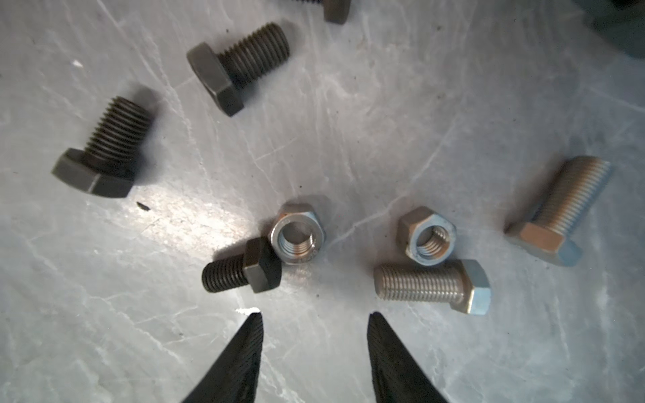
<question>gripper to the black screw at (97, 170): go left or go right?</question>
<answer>left</answer>
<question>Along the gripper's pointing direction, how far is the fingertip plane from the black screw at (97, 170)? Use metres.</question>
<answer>0.016</answer>
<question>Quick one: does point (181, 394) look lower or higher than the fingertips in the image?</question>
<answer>lower</answer>
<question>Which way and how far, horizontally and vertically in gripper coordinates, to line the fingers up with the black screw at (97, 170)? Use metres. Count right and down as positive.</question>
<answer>[-0.077, -0.059]</answer>
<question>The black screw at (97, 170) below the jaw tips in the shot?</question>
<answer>no</answer>
